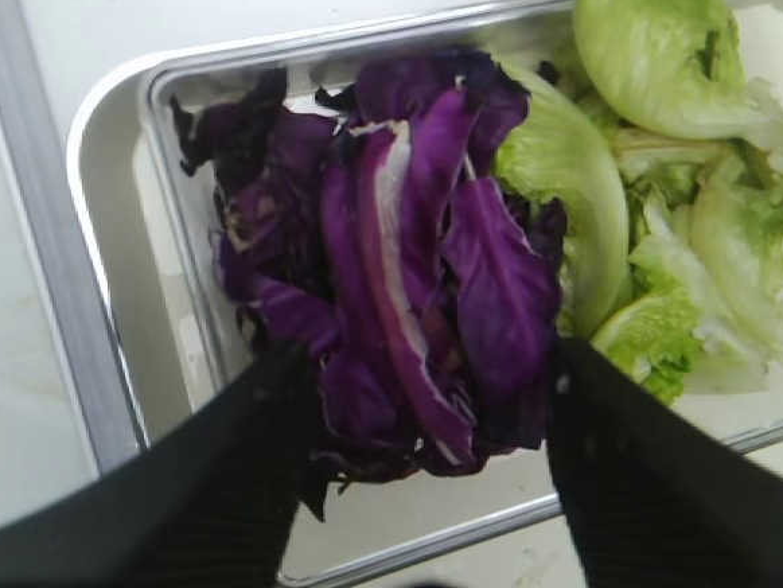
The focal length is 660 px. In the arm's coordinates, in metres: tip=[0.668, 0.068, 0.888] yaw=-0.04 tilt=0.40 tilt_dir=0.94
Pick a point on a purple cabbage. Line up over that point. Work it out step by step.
Purple cabbage: pixel (413, 280)
Where the gripper would land: (382, 330)
Error right in the picture ≈ 0.010 m
Error up in the picture ≈ 0.012 m
Picture right, in the arm's axes = (cos(yaw), sin(yaw)) = (cos(-0.04), sin(-0.04)) = (0.999, -0.040)
Picture up, in the arm's axes = (-sin(yaw), cos(yaw)) = (0.040, 0.999)
Move = error right × picture right + error up × picture up = 0.010 × (0.999, -0.040) + 0.012 × (0.040, 0.999) = (0.010, 0.012) m
Goal = tip + move = (0.668, 0.068) + (0.010, 0.012) = (0.678, 0.080) m
Length of the move = √(0.010² + 0.012²) = 0.016 m
Lined up to begin with (within 0.02 m)? 0.016 < 0.02, so yes
